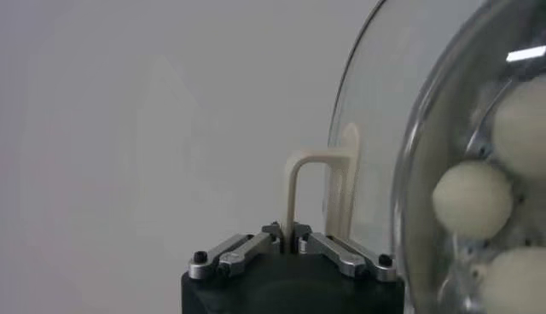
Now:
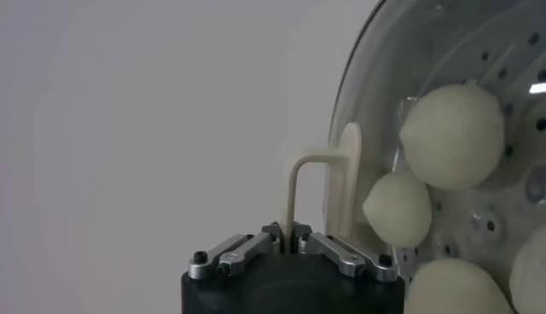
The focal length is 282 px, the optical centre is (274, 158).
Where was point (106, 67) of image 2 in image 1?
[180, 44]
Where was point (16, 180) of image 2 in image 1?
[89, 141]
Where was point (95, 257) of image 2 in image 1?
[148, 221]
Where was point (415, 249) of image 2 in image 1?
[486, 241]
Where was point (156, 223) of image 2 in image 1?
[208, 197]
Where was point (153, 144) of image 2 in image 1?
[214, 121]
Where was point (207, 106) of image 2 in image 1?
[270, 90]
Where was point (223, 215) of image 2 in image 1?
[272, 197]
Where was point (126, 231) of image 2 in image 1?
[179, 201]
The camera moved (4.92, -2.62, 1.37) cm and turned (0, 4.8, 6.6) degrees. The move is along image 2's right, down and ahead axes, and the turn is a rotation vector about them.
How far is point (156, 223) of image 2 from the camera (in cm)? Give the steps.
Match in image 1: (208, 197)
Lens distortion: small
Without the rotation = (208, 197) rotated by (0, -4.8, -6.6) degrees = (188, 207)
Parallax in x = 188 - 156 = 32 px
Pixels from centre = 188 - 274 = -86 px
Depth = (focal length * move right - pixels from centre * move ahead) / parallax = (282 * 4.92 - (-86) * 1.37) / 32 = (1387.44 - (-117.82)) / 32 = 1505.26 / 32 = 47.0 cm
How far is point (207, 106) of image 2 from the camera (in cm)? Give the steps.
Match in image 1: (270, 90)
Lens distortion: small
Without the rotation = (270, 90) rotated by (0, -4.8, -6.6) degrees = (238, 92)
Parallax in x = 238 - 207 = 31 px
Pixels from centre = 238 - 274 = -36 px
Depth = (focal length * move right - pixels from centre * move ahead) / parallax = (282 * 4.92 - (-36) * 1.37) / 31 = (1387.44 - (-49.32)) / 31 = 1436.76 / 31 = 46.3 cm
